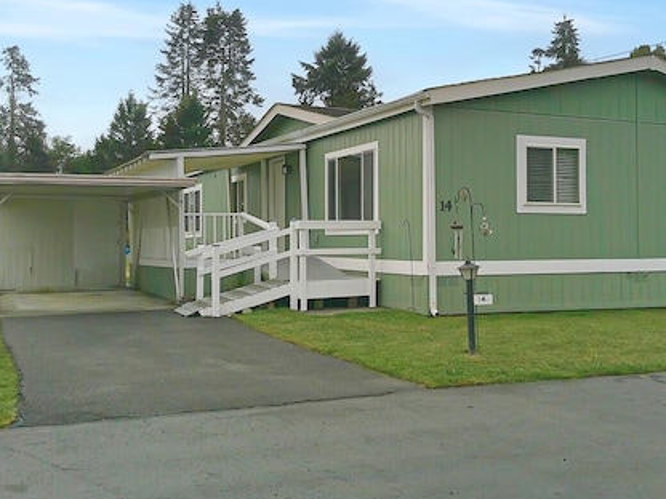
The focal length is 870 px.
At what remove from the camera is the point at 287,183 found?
19.0 m

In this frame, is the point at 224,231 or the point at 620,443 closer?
the point at 620,443

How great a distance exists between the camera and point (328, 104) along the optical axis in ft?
186

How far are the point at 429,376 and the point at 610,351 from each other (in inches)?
111

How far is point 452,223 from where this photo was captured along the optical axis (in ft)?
43.7

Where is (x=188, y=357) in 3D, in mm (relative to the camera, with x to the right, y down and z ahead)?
(-1638, 1225, 9970)

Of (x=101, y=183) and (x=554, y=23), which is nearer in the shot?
(x=101, y=183)

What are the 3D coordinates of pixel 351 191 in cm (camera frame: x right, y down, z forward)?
(34, -108, 1605)

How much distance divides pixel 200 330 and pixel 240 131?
4694cm

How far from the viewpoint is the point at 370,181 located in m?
15.4

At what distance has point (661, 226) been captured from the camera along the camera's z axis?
15.1 metres

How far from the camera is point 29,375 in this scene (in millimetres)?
8935

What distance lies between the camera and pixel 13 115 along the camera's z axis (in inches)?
2955

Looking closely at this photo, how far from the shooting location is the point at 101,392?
7.98 metres

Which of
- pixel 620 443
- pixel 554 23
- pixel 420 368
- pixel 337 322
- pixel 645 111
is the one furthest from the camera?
pixel 554 23

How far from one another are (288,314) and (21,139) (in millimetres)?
66930

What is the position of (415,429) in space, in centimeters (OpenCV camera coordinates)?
(62, 135, 648)

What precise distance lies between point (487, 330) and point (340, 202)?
5398 mm

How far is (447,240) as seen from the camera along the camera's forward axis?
13.3 metres

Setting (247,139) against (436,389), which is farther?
(247,139)

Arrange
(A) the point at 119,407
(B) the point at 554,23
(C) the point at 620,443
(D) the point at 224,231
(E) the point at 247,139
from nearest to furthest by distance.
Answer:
(C) the point at 620,443
(A) the point at 119,407
(D) the point at 224,231
(E) the point at 247,139
(B) the point at 554,23

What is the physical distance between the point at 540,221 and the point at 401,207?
2298 mm

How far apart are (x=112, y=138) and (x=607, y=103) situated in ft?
158
